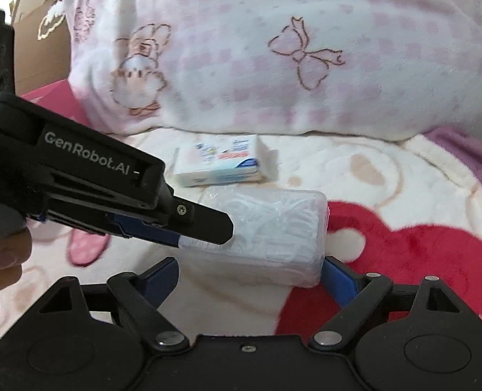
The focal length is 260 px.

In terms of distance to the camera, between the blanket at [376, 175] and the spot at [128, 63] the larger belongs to the spot at [128, 63].
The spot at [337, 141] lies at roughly twenty-five centimetres from the camera.
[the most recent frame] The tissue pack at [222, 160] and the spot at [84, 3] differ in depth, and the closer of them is the tissue pack at [222, 160].
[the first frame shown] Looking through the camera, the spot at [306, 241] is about thirteen centimetres away.
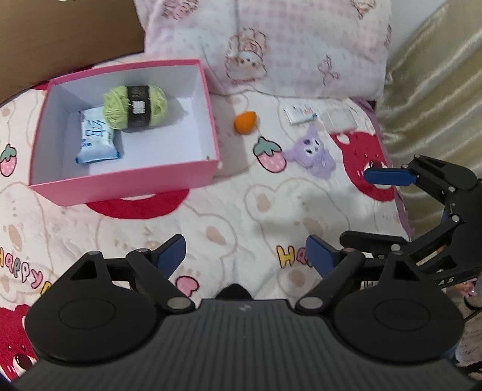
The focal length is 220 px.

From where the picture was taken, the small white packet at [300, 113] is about forty-nine centimetres away.
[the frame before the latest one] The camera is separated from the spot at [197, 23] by twenty-six centimetres.
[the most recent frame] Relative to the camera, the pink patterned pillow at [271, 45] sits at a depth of forty-one centimetres.
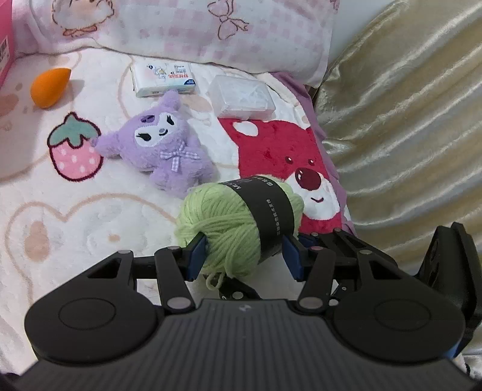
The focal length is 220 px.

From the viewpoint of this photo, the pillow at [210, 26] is twenty-six centimetres away.
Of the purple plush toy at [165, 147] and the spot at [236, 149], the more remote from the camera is the spot at [236, 149].
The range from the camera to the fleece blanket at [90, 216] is sixteen centimetres.
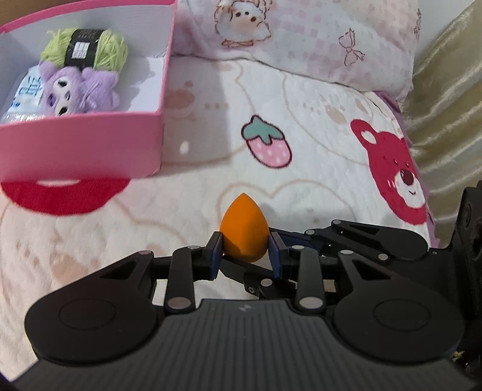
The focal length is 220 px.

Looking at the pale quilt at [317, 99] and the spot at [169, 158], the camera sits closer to the spot at [169, 158].
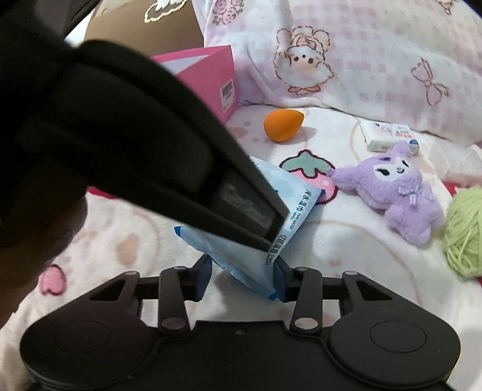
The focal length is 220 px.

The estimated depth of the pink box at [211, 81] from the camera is twenty-five centimetres.
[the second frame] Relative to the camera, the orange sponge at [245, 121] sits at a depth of forty-two centimetres.
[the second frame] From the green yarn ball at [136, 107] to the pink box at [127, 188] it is fourteen centimetres.
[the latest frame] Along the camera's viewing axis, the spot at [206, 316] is fourteen centimetres out.
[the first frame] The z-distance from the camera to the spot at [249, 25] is twenty-four centimetres.
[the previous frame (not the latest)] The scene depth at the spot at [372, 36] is thirty-two centimetres.
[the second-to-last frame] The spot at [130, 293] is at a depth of six centimetres.
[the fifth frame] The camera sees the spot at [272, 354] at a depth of five centimetres.
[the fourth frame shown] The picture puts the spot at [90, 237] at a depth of eighteen centimetres.
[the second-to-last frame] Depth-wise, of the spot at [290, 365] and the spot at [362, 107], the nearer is the spot at [290, 365].
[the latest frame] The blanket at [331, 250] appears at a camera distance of seventeen centimetres.
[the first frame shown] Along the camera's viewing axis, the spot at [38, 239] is twenty-three centimetres out.
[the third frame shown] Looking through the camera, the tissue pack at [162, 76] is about twenty-four centimetres away.
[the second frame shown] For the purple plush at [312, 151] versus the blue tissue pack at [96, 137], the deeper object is the purple plush.
